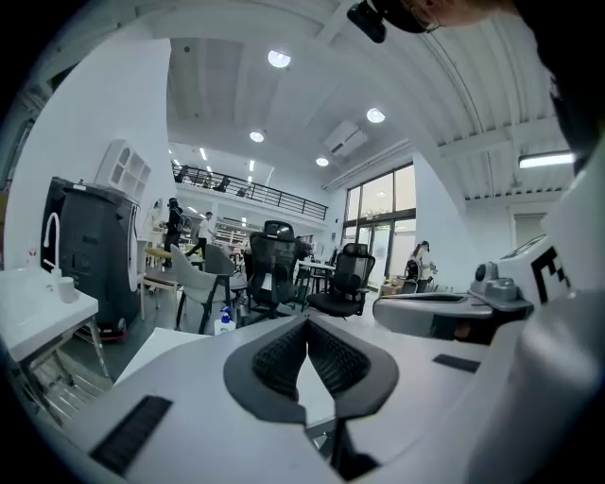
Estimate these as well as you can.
Q: Tell me how far into the scene pixel (224, 192) sits, measured from the camera. Use cm. Roughly is fine. Don't use digits.
A: Five hundred seventy-nine centimetres
Q: Is pixel (371, 320) less than 400 centimetres out from the lens?
A: Yep
Q: From where this photo was taken, how far away is pixel (329, 112) (cm)? Roughly is fine. Don't use digits.
A: Three hundred seventy-five centimetres
Q: Depth of pixel (185, 175) from the viewer (cm)? Roughly is fine. Don't use digits.
A: Four hundred ninety-eight centimetres
Q: Determine the distance from pixel (224, 192) to pixel (220, 152). Use cm. Roughly is fine. Don't use digits.
A: One hundred ninety-seven centimetres
Q: Depth estimate for pixel (294, 159), please. Use cm. Roughly is fine. Don't use digits.
A: Six hundred thirty-seven centimetres
Q: Which has more distance from the camera: pixel (220, 152) or pixel (389, 250)?
A: Pixel (220, 152)
